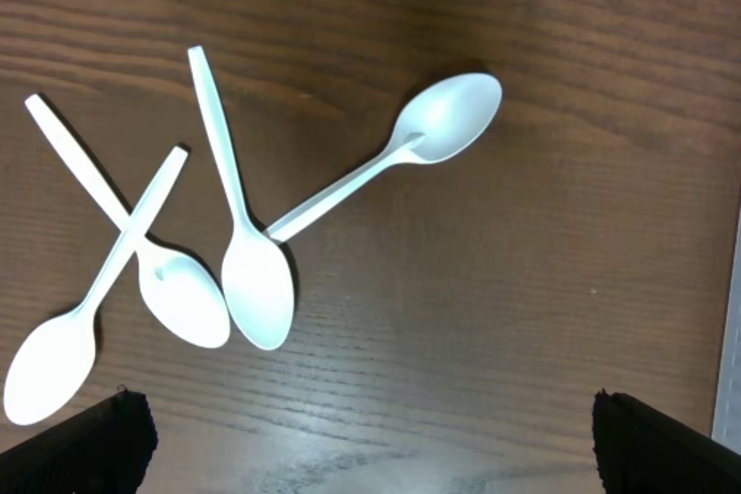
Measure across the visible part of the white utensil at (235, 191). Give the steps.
True size: about 16.9 cm
Opposite edges: (199, 47), (274, 348)
Size in pixels = sqrt((274 - 199)^2 + (348 - 47)^2) = 310 px
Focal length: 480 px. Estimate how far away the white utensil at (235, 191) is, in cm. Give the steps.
Depth = focal length * true size / size in pixels = 480 * 16.9 / 310 = 26.2 cm
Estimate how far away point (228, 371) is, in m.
0.264
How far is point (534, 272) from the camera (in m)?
0.265
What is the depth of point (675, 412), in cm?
26.9
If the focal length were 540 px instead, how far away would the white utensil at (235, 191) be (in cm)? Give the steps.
Depth = focal length * true size / size in pixels = 540 * 16.9 / 310 = 29.4 cm
